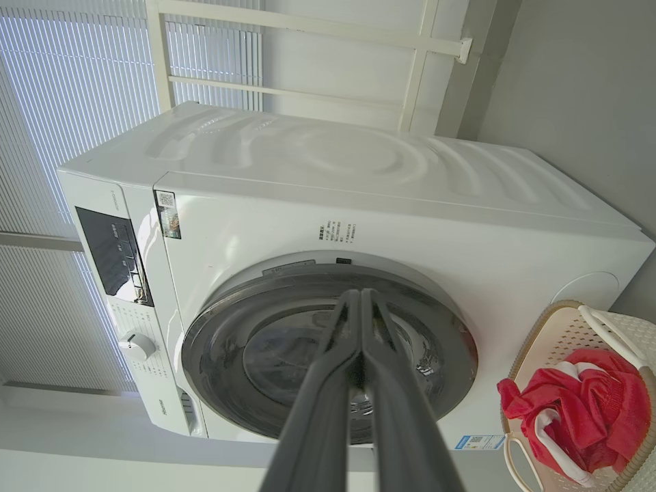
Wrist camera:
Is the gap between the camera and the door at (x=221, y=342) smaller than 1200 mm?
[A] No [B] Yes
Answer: B
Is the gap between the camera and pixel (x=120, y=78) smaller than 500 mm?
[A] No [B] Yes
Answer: A
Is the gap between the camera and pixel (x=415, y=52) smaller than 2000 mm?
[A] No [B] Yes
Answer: B
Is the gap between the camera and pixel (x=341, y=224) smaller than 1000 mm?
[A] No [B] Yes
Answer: B
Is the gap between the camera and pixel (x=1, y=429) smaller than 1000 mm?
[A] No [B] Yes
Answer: A
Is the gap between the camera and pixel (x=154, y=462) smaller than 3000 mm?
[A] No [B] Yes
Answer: B
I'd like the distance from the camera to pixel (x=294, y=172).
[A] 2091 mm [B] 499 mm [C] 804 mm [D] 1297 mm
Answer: B
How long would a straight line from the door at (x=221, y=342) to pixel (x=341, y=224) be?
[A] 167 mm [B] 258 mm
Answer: B
